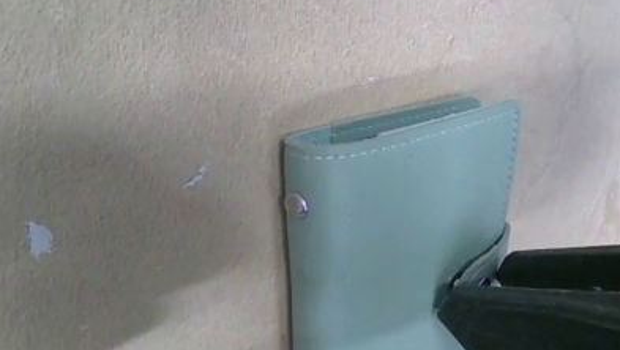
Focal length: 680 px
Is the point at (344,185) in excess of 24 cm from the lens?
No
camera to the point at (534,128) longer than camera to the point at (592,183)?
No
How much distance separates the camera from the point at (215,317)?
Close to 16.9 cm.
